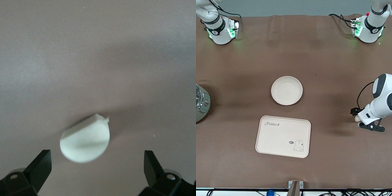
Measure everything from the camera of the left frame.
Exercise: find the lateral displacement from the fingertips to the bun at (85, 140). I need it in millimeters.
17 millimeters left.
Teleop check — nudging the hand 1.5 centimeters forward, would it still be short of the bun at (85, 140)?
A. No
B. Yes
B. Yes
